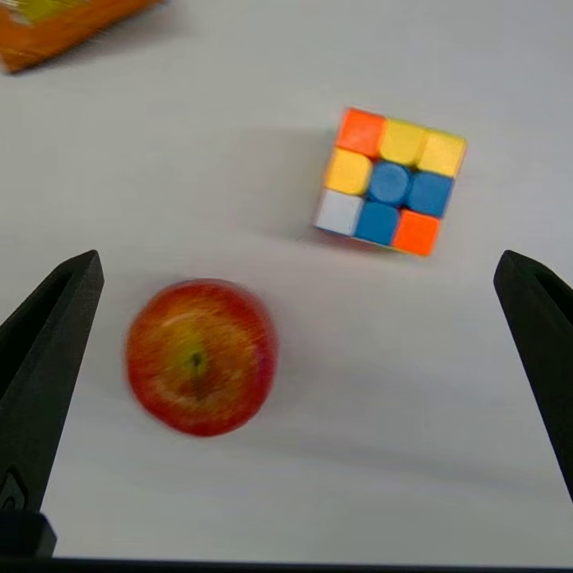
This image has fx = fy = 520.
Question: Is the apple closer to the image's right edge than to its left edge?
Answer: no

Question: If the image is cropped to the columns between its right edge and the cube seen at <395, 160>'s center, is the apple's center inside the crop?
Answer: no

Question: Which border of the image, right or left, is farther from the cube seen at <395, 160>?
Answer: left

